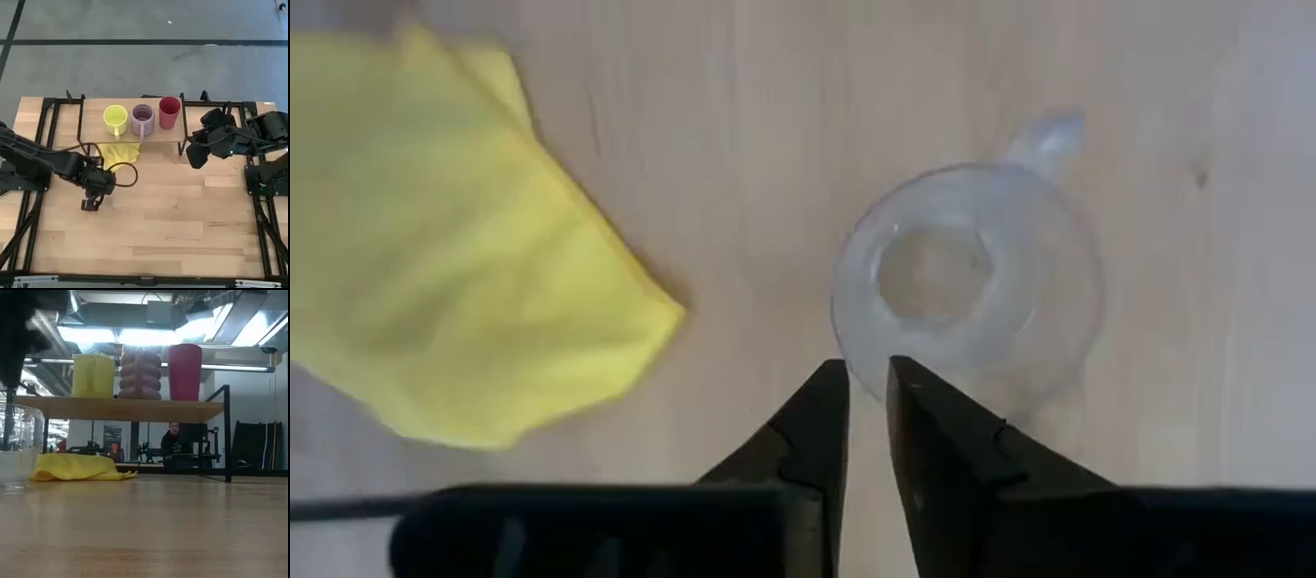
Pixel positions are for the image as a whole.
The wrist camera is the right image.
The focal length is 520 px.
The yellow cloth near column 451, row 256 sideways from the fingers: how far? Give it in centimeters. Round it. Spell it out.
Left by sixteen centimetres.

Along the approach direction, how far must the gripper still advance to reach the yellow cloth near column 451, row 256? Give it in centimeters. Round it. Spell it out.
Eleven centimetres.

